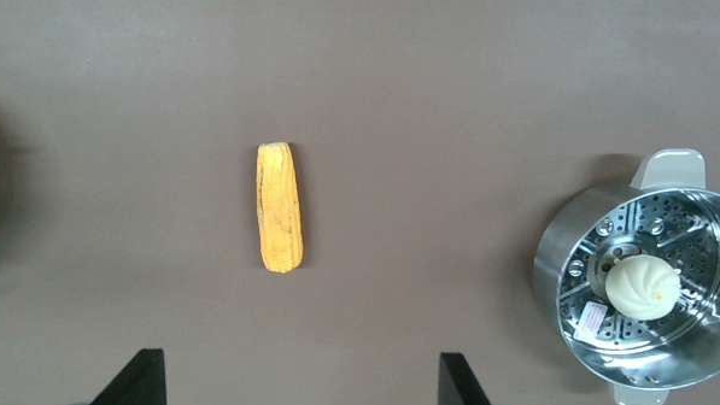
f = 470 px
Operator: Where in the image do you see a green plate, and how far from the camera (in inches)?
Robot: Not in view
Operator: Find the corn. Give the pixel, then the depth in inches.
Robot: (280, 206), 21.2in
